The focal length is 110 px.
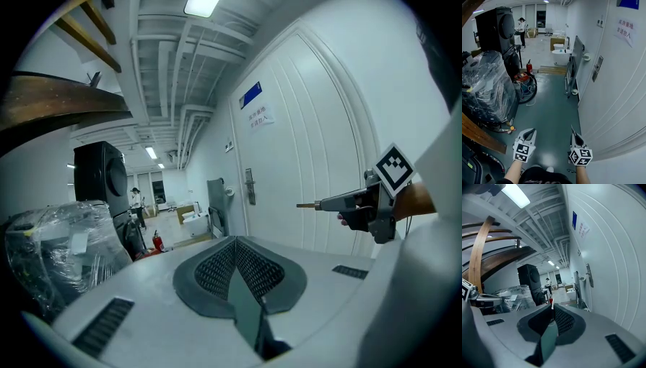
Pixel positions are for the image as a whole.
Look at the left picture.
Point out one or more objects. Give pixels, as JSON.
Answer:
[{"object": "key", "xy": [307, 206]}]

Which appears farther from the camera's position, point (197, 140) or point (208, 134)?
point (197, 140)

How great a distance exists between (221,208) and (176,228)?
2768 mm

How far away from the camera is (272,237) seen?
0.833m

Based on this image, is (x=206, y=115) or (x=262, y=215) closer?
(x=262, y=215)

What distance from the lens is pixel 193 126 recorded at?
2.051m

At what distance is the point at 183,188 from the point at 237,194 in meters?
3.674

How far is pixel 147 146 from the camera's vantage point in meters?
2.351

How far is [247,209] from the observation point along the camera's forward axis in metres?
1.091

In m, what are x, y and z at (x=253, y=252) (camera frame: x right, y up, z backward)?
(0.016, -0.057, -0.080)

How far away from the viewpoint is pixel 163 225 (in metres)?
3.378

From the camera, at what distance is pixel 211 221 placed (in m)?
1.665

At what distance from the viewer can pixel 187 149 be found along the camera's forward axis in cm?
317.8

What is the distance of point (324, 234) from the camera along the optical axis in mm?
479

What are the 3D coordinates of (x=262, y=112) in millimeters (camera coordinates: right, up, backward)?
(223, 544, -727)

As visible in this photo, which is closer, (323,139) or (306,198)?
(323,139)

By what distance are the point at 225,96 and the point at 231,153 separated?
0.761 metres

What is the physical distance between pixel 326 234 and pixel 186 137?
2839 millimetres
